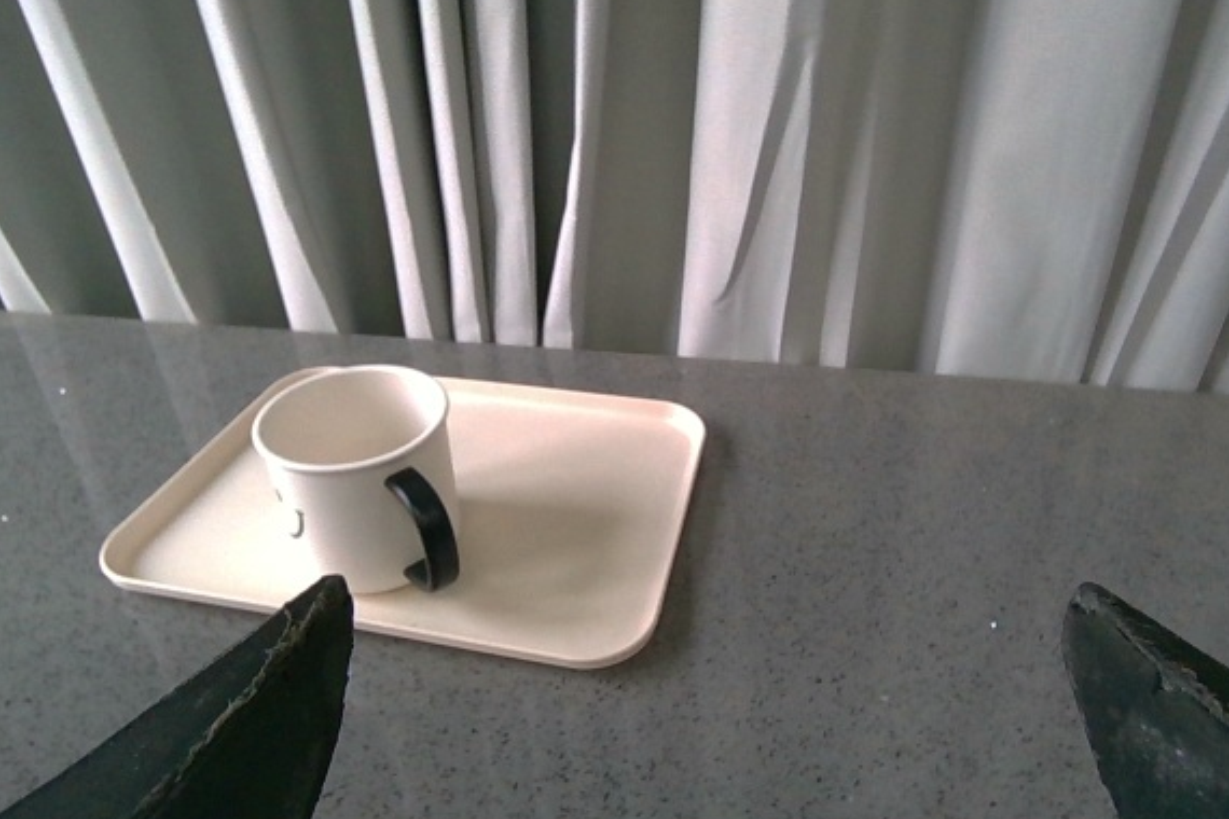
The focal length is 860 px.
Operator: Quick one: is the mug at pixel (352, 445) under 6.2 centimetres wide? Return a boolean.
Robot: false
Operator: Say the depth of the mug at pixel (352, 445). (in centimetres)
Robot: 45.7
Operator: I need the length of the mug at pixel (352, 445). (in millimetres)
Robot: 117
